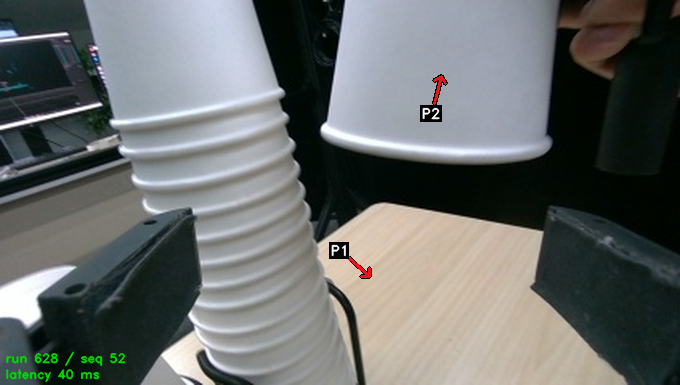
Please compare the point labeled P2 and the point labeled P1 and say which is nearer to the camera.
point labeled P2

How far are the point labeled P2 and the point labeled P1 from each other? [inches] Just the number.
14.7

